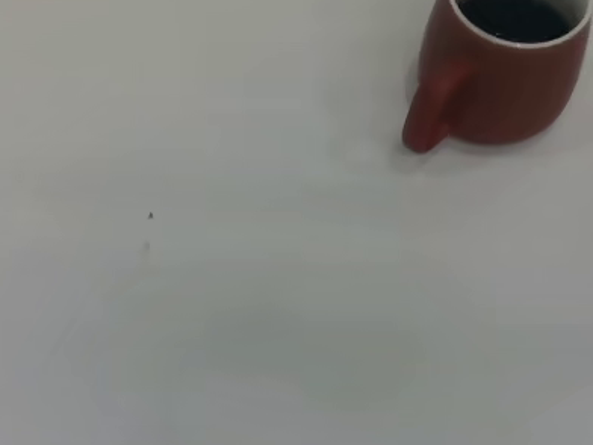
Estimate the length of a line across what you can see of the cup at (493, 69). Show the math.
Actual size ≈ 9.0 cm
Edge pixels: (418, 69), (580, 69)
Apparent size = 580 - 418 = 162 px
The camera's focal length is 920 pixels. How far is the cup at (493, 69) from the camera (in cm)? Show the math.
Distance = focal length × actual size / apparent size = 920 × 9.0 / 162 = 51.1 cm
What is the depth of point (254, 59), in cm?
58.4
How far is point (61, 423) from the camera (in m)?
0.490
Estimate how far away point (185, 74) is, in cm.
57.8
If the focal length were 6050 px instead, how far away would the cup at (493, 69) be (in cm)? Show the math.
Distance = focal length × actual size / apparent size = 6050 × 9.0 / 162 = 336.1 cm
